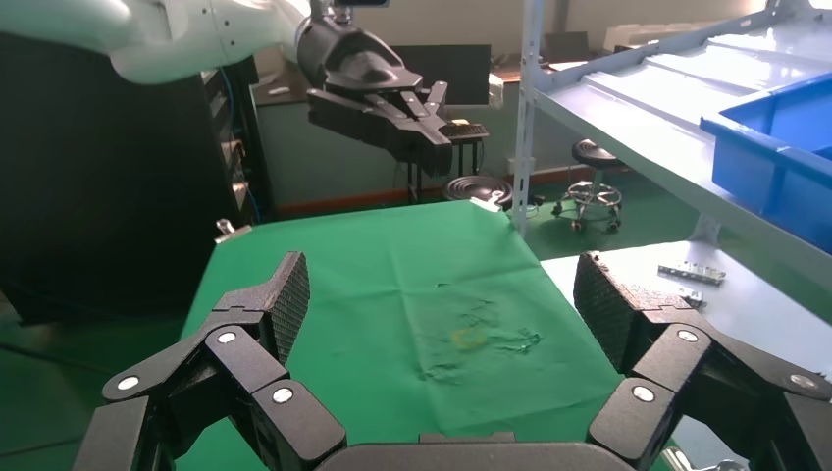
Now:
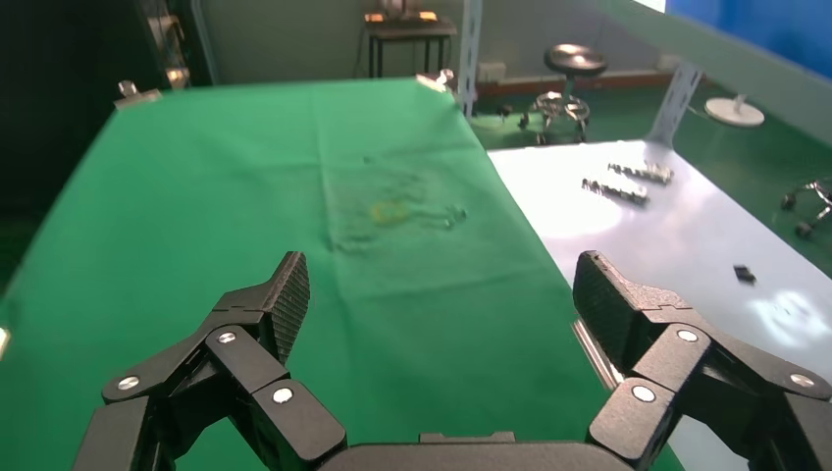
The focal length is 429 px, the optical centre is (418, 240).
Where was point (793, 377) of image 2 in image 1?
on the gripper
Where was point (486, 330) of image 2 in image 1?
out of view
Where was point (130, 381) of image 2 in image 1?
on the gripper
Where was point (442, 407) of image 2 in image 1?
out of view
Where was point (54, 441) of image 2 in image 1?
out of view
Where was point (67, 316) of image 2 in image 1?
out of view
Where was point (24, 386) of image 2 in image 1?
out of view
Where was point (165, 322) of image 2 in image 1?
out of view
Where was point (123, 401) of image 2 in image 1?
on the gripper
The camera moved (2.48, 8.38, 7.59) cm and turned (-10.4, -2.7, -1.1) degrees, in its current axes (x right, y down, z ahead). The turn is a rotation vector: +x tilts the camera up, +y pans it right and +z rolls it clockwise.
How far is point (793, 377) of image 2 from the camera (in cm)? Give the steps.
In image 1: it moves with the camera, so can't triangulate
Depth by eye ~ 8.7 cm
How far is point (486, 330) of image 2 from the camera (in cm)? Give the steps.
In image 1: out of view, so can't triangulate
Depth by eye ~ 42.4 cm
